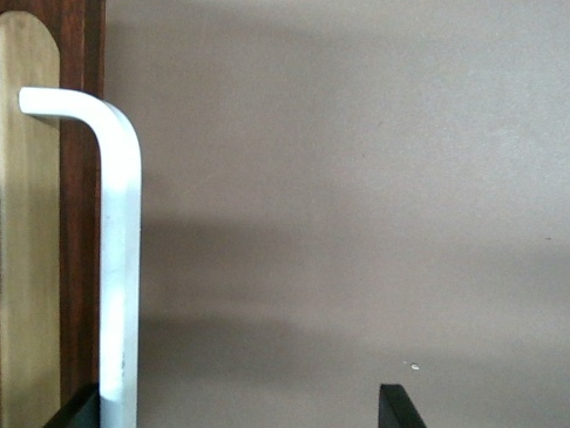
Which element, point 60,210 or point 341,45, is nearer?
point 60,210

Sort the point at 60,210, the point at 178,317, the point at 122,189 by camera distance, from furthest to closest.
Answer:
the point at 178,317 > the point at 60,210 > the point at 122,189

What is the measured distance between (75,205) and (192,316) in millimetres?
134

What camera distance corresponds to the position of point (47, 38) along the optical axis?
0.150 meters

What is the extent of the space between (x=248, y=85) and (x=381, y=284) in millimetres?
143

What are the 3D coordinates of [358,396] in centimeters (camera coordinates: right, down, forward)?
(4.6, 11.4, 27.8)

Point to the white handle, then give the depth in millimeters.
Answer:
[120,277], 130 millimeters

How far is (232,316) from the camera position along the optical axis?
11.16 inches

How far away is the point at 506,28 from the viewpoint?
0.840 feet

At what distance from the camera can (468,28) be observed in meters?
0.258

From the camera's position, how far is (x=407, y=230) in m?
0.269

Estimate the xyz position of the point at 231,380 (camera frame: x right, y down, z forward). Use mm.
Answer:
(-34, 107, 286)

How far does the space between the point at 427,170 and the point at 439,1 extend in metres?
0.093

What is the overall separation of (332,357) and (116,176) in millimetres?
196

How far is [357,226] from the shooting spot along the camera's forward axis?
0.892 feet

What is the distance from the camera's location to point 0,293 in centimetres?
13.5

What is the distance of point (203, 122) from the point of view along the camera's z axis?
0.277 metres
